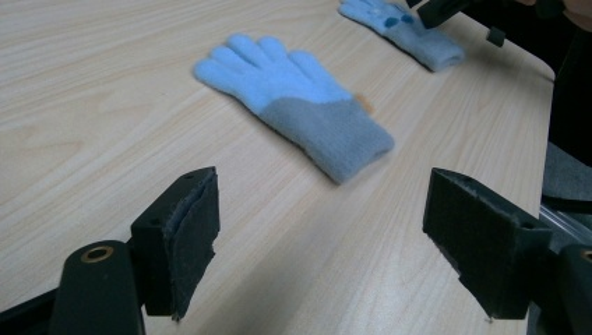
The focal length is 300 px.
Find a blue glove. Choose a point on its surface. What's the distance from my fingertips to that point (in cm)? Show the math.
Where the fingertips would meet: at (321, 187), depth: about 11.4 cm
Blue glove: at (278, 80), depth: about 20.1 cm
Forward = object depth - fingertip depth = 20.1 - 11.4 = 8.7 cm
Right of the fingertips: about -2.1 cm
Down from the fingertips: about -6.5 cm
Distance = sqrt(forward^2 + right^2 + down^2) = sqrt(8.7^2 + (-2.1)^2 + (-6.5)^2) = 11.1 cm
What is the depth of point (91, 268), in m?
0.061
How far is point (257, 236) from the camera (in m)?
0.147
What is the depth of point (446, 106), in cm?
25.9
